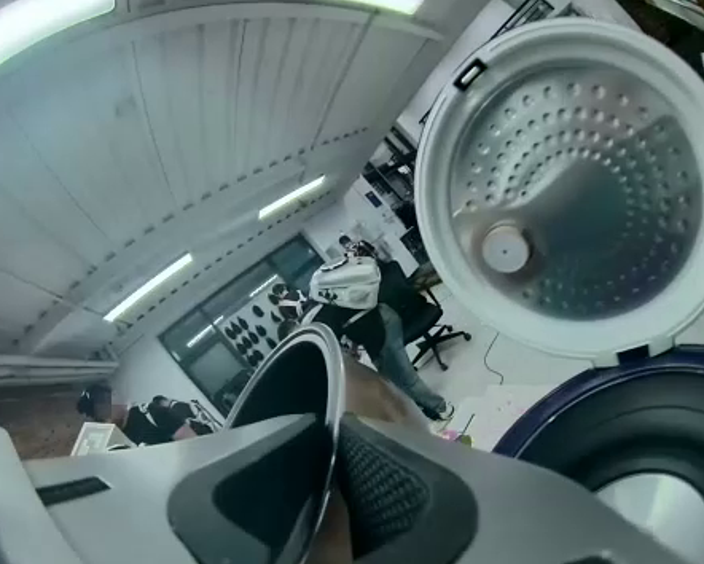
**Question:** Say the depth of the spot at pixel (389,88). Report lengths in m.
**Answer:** about 2.917 metres

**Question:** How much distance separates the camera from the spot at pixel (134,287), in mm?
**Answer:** about 2244 millimetres

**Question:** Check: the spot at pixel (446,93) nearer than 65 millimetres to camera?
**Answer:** no

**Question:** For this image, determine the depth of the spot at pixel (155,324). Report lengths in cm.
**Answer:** about 347.7 centimetres

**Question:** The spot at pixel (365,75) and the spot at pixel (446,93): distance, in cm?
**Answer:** about 321.4 centimetres

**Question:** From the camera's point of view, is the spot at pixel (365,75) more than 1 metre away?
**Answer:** yes

